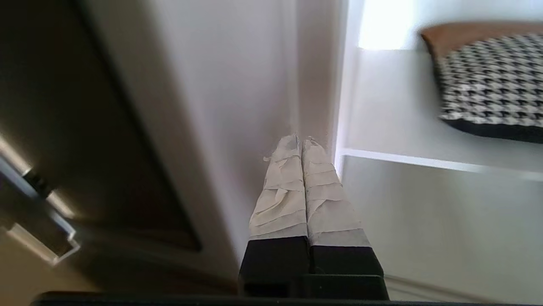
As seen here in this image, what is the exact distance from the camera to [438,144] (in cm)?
48.6

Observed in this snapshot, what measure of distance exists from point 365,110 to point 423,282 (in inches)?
19.84

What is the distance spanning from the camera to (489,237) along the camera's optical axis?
764mm

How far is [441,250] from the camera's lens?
764mm

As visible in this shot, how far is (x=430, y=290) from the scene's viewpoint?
28.00 inches

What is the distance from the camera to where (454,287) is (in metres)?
0.71

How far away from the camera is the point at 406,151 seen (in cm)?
48.6

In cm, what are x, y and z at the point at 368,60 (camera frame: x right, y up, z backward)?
(23.4, 23.3, -67.2)

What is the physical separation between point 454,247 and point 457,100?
1.648ft

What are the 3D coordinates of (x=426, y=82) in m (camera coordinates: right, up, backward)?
(0.334, 0.159, -0.593)

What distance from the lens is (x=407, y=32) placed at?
67.1 centimetres

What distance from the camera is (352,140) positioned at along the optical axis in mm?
514

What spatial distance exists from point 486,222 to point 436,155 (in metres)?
0.50

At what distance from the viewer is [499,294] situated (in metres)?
0.69

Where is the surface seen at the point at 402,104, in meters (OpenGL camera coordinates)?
(0.266, 0.105, -0.561)

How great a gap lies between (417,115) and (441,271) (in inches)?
18.47
